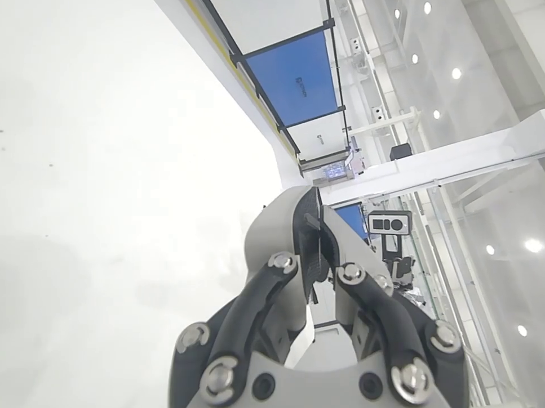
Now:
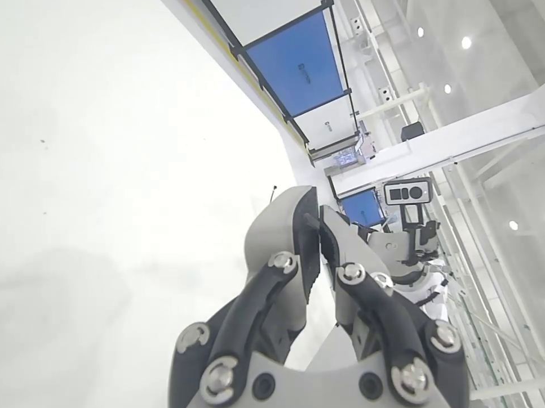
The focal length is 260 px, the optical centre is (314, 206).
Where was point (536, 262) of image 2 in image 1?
[509, 287]
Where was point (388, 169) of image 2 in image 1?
[375, 185]
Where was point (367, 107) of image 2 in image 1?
[360, 124]
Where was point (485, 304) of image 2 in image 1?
[459, 325]
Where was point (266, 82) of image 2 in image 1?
[263, 91]
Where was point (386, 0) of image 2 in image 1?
[385, 25]
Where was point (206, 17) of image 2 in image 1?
[209, 24]
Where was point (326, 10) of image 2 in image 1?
[327, 30]
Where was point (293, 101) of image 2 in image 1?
[288, 111]
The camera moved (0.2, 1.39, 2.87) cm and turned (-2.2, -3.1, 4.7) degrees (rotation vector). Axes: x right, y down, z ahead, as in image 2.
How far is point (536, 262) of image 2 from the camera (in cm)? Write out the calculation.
In image 1: (509, 287)
Lens distortion: small
With the camera's turn undone = (509, 287) rotated by (2.2, 3.1, -4.7) degrees = (536, 262)
Disparity in x = 536 - 536 = 0 px, too small to triangulate
Depth ~ 371.7 cm
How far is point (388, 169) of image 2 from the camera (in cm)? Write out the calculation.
In image 1: (375, 185)
Lens distortion: small
With the camera's turn undone = (375, 185) rotated by (2.2, 3.1, -4.7) degrees = (388, 169)
Disparity in x = 388 - 388 = 0 px, too small to triangulate
Depth ~ 350.7 cm
